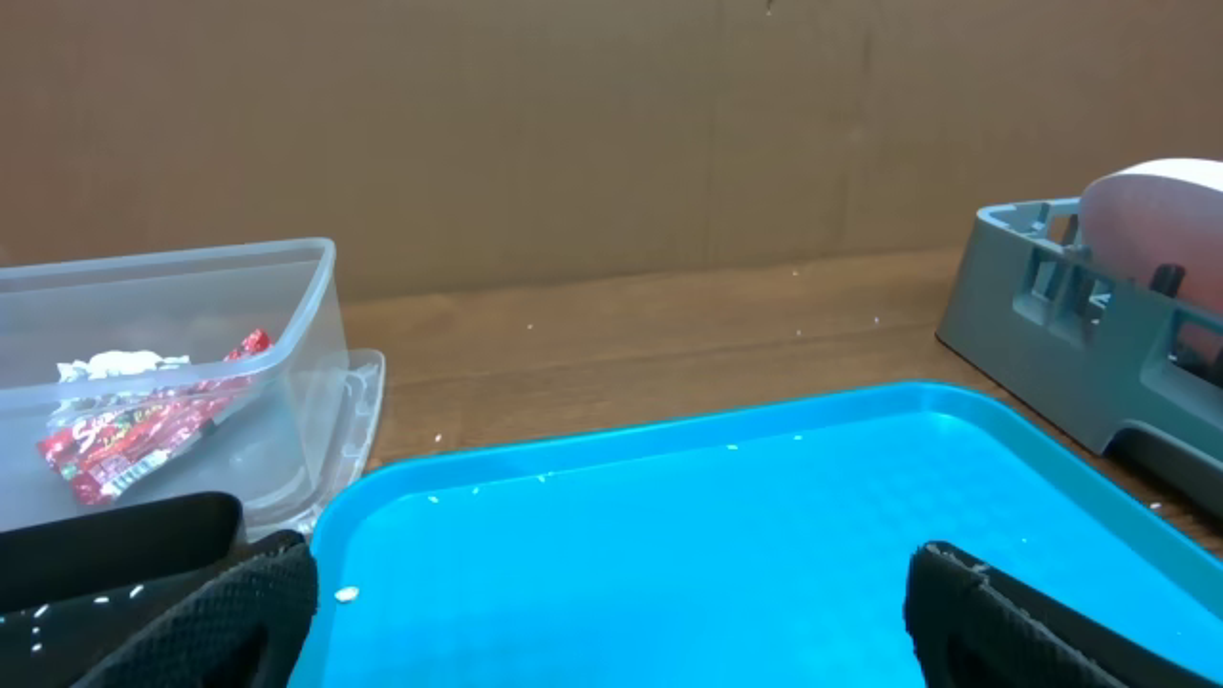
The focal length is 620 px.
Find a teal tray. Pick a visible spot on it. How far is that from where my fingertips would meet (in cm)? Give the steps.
Where the fingertips would meet: at (607, 565), depth: about 9.5 cm
Teal tray: at (727, 516), depth: about 33.4 cm
Forward = object depth - fingertip depth = 33.4 - 9.5 = 23.9 cm
Right of the fingertips: about 6.2 cm
Down from the fingertips: about 5.8 cm
Total distance = sqrt(forward^2 + right^2 + down^2) = sqrt(23.9^2 + 6.2^2 + 5.8^2) = 25.4 cm
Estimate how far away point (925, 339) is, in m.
0.500
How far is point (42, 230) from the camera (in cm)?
54.2
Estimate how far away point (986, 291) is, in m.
0.447
